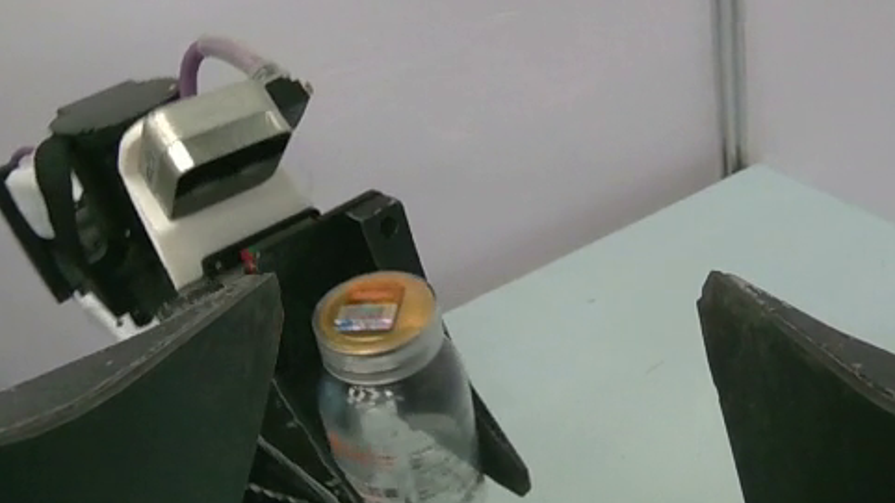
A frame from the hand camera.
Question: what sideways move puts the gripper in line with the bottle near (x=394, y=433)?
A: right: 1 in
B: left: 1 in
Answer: B

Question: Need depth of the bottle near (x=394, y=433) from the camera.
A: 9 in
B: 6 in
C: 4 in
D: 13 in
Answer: A

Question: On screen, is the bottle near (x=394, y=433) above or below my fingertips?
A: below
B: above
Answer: A

